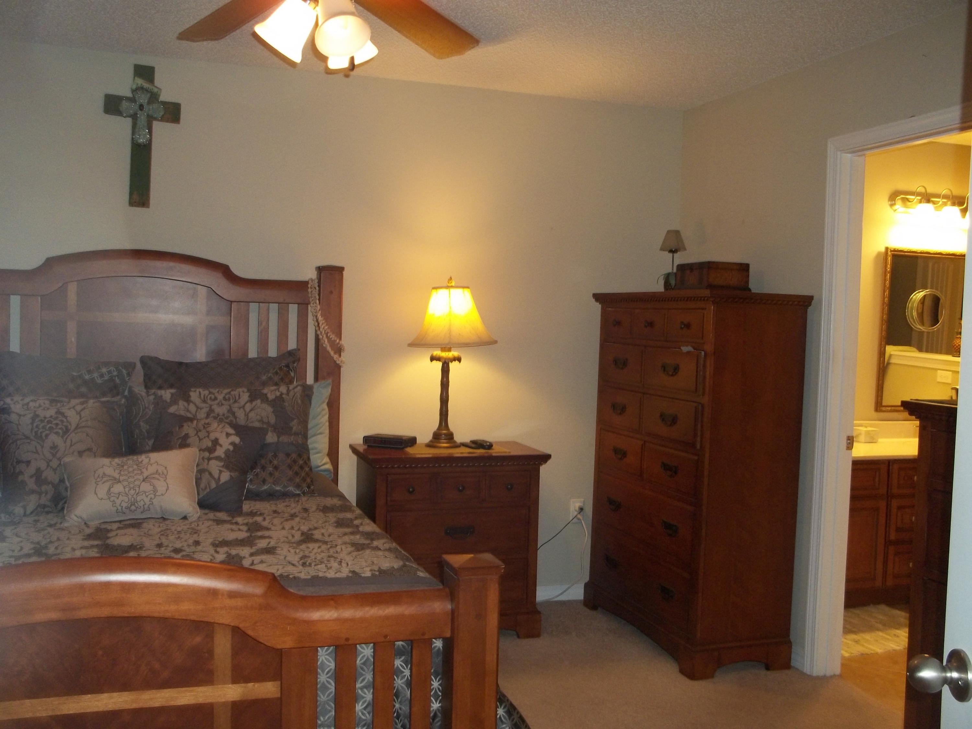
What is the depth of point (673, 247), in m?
4.06
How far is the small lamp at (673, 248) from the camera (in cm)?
411.8
